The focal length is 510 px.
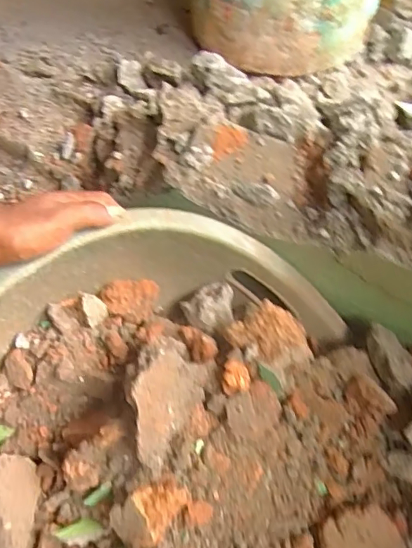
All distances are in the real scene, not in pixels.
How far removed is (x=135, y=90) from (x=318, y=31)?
10.00 inches

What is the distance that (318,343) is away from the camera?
0.52 m

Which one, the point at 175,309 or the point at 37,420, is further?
the point at 175,309

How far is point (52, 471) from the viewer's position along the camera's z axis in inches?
17.36

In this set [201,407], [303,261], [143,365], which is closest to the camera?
[143,365]

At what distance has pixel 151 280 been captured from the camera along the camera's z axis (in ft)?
1.71

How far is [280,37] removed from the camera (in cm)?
66.9

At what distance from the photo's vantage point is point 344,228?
0.46 m

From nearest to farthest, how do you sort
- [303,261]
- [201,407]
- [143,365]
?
1. [143,365]
2. [201,407]
3. [303,261]

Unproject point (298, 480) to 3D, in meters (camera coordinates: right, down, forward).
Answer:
(0.079, 0.176, 0.446)

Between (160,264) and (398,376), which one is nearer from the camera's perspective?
(398,376)

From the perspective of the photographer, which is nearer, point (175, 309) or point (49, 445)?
point (49, 445)

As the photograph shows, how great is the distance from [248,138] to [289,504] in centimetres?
35.3

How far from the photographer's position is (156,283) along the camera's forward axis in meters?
0.52

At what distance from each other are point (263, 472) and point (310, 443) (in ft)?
0.16

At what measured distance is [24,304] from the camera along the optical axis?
0.45m

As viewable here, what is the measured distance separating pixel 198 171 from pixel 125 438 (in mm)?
259

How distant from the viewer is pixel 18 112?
0.69 m

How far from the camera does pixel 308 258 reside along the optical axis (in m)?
0.49

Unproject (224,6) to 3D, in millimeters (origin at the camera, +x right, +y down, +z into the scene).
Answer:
(25, -351, 651)

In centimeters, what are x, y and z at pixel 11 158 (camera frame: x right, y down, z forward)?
(-26.0, -15.4, 66.2)

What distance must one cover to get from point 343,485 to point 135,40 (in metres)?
0.68

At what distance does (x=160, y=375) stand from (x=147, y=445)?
5.1cm
